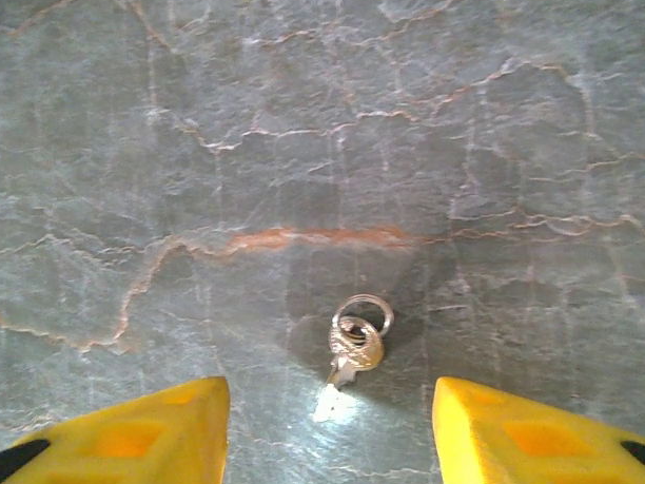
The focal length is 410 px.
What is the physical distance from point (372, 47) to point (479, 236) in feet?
0.183

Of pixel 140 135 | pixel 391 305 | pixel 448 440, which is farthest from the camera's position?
pixel 140 135

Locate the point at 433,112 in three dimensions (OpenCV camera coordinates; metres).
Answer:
(0.028, -0.033, 0.103)

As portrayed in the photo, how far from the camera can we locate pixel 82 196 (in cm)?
14.3

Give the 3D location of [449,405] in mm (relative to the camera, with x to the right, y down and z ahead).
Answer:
(26, 33, 82)

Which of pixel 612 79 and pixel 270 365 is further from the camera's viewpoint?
pixel 270 365

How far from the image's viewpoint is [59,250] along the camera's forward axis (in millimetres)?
149

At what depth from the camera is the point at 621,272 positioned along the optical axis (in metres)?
0.091

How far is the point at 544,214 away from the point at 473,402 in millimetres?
47

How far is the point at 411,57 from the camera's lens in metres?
0.104

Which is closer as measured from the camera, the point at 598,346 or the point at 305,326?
the point at 598,346

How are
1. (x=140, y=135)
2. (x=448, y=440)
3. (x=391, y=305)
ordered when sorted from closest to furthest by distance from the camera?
1. (x=448, y=440)
2. (x=391, y=305)
3. (x=140, y=135)

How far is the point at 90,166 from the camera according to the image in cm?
14.2

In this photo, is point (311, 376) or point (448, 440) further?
point (311, 376)

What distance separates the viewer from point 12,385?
161mm

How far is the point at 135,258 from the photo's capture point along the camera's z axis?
13.7 cm

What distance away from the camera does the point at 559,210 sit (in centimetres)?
9.4

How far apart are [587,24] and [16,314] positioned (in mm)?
204

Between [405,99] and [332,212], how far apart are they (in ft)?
0.114

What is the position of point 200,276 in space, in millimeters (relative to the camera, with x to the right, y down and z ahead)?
(-38, 11, 129)

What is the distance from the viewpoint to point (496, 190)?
0.099 metres

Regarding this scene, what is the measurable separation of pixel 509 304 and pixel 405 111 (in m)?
0.055

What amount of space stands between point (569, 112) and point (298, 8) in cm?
7.5
